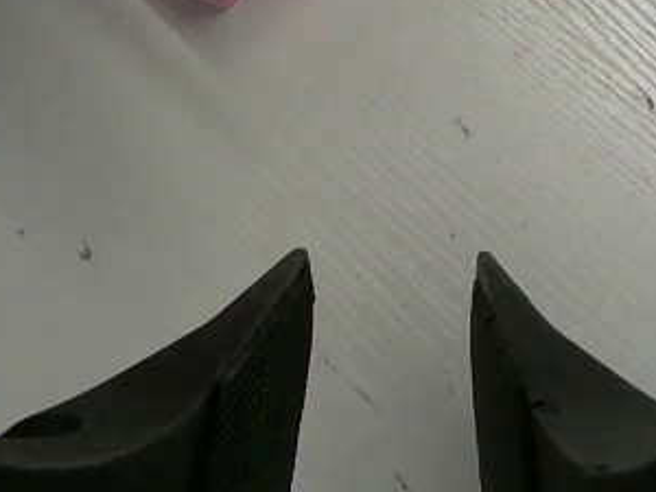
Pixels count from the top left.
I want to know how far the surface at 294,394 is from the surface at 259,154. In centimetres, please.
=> About 19.4 cm.
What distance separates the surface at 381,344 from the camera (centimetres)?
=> About 29.9 cm.
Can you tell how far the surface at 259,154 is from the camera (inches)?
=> About 12.3 in.
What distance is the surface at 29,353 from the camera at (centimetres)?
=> About 34.7 cm.
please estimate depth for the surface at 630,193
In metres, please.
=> About 0.269 m.
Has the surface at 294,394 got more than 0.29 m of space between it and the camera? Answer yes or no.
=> No.
